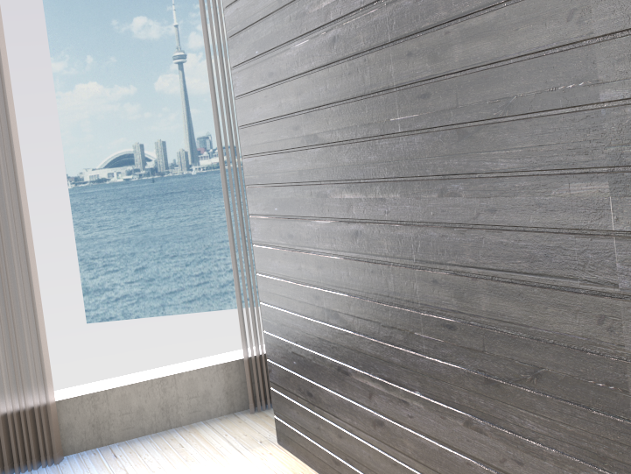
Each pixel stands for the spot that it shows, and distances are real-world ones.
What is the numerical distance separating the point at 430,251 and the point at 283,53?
104 cm

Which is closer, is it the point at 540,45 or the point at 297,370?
the point at 540,45

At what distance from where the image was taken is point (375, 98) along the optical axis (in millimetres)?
2264

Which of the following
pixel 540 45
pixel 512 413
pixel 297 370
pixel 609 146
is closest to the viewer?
pixel 609 146

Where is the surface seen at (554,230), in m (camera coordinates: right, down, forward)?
(0.52, -0.01, 1.71)

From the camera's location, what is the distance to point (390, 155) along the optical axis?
224cm

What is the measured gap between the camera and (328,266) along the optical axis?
2.72 meters

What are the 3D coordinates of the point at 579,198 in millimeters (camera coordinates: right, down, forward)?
(542, -80, 1620)

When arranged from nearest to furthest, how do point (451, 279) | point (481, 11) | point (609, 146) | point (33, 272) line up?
point (609, 146)
point (481, 11)
point (451, 279)
point (33, 272)

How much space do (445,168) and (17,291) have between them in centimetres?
217

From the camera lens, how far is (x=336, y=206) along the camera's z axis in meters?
2.60

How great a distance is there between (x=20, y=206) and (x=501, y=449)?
7.62 feet

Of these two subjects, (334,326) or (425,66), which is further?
(334,326)

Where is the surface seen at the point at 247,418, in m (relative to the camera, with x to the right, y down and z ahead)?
(-0.33, 0.88, 3.82)

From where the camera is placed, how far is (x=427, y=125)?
2.06m

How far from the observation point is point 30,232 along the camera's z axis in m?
3.41

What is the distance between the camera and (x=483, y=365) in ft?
6.58

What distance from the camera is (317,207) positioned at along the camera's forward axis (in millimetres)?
2727

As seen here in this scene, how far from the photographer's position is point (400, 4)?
208cm

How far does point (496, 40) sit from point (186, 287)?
32310 mm

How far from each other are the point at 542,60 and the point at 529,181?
10.6 inches

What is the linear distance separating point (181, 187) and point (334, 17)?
3111cm

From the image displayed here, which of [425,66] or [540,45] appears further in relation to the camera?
[425,66]
